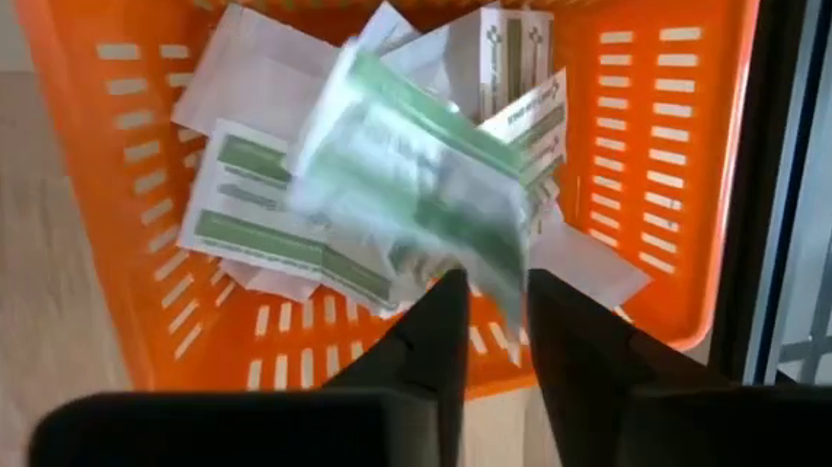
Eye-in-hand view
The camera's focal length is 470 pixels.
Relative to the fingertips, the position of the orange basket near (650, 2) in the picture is higher.
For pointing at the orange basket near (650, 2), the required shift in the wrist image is up.
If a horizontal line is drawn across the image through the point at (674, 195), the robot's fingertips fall below it.
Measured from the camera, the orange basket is 13.6 cm away.
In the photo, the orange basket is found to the right of the gripper.
